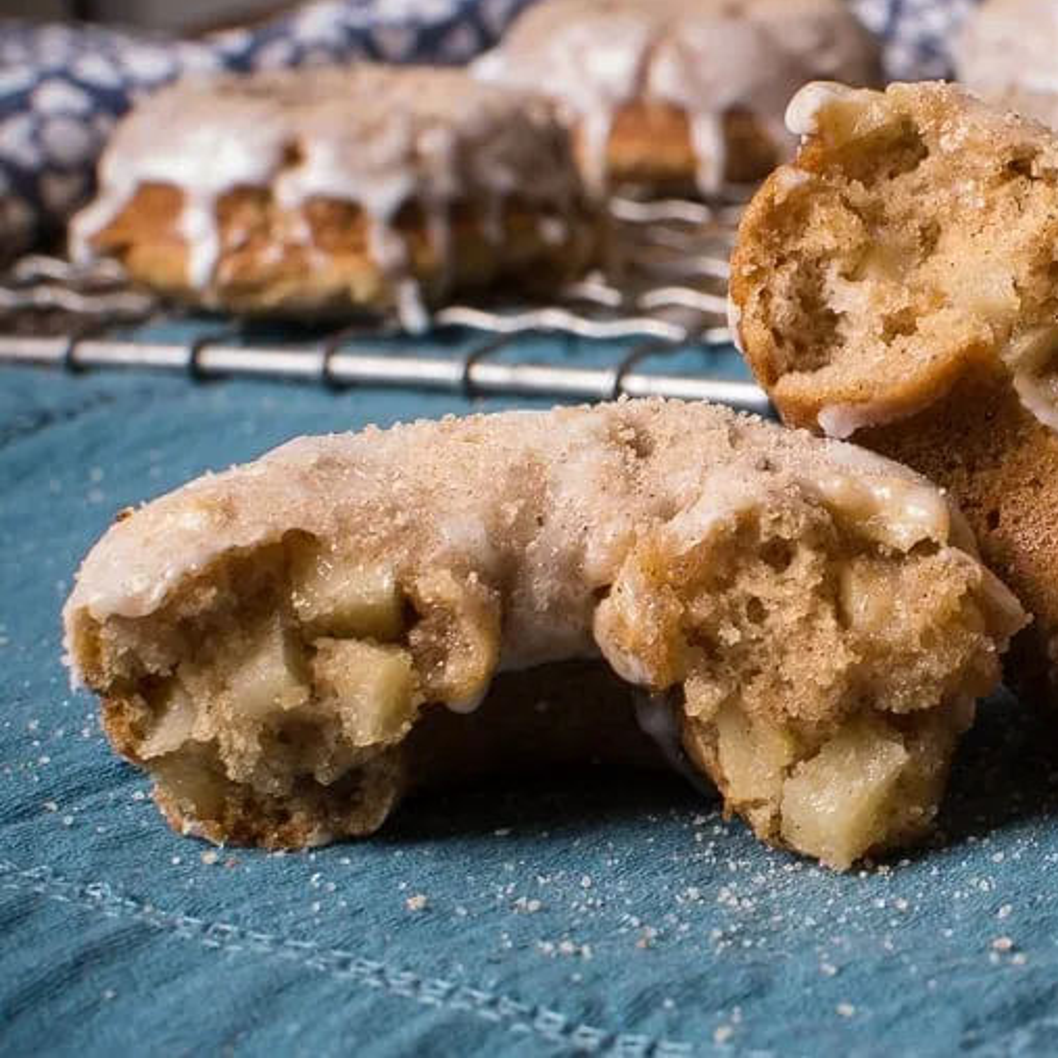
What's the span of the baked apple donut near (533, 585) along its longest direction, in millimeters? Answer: 88
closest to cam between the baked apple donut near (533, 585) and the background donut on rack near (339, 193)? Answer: baked apple donut
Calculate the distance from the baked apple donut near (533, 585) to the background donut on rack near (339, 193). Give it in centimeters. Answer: 20.5
